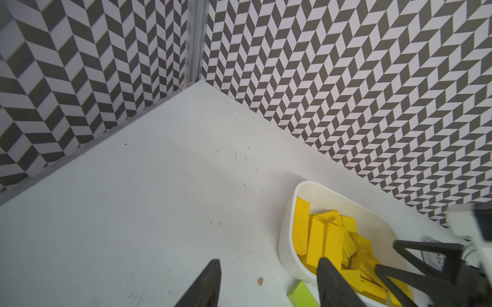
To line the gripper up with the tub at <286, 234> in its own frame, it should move 4.1 centimetres to the right and 12.2 centimetres down.
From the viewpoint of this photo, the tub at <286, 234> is 26.5 centimetres away.
